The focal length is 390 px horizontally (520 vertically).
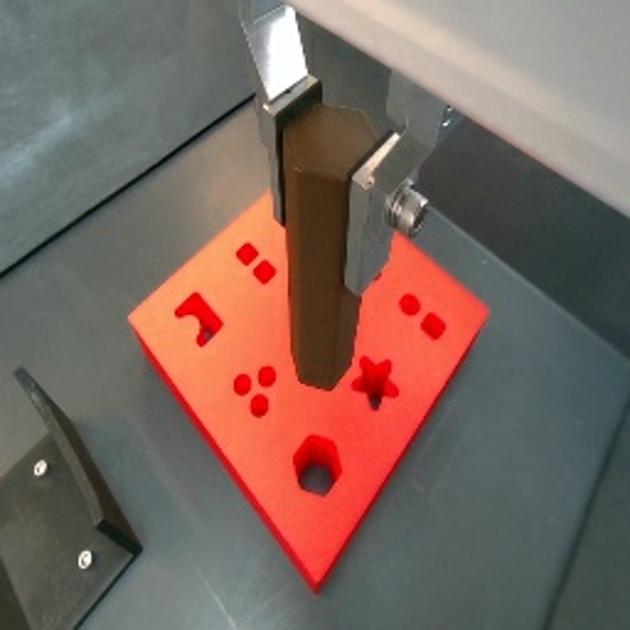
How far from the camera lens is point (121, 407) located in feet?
1.146

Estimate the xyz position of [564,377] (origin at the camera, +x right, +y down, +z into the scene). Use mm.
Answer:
(250, 46, 371)

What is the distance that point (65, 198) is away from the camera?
0.438 meters

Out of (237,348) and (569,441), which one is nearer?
(237,348)

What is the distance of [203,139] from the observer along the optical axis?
1.706 ft

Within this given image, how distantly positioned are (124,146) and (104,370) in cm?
22.4

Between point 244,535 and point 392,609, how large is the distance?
0.393ft

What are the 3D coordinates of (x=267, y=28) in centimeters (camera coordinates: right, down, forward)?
(-1.3, -7.0, 12.4)

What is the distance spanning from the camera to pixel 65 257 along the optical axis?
0.426m

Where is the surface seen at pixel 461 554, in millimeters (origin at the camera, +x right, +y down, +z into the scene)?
(121, 142, 300)

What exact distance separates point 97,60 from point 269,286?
318 mm

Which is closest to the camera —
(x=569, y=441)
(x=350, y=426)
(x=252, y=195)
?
(x=350, y=426)

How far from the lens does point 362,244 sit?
12.5cm

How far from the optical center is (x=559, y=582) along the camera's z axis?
294mm

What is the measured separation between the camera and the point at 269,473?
0.906 ft

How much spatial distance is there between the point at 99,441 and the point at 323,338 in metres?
0.265

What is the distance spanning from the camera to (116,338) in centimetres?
38.1

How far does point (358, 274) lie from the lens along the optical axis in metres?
0.134

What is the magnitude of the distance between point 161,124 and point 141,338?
10.38 inches

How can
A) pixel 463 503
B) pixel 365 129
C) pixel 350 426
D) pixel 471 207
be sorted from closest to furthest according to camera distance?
pixel 365 129, pixel 350 426, pixel 463 503, pixel 471 207

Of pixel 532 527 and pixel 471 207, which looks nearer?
pixel 532 527

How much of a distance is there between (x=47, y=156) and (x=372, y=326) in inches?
15.38

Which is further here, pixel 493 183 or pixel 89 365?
pixel 493 183
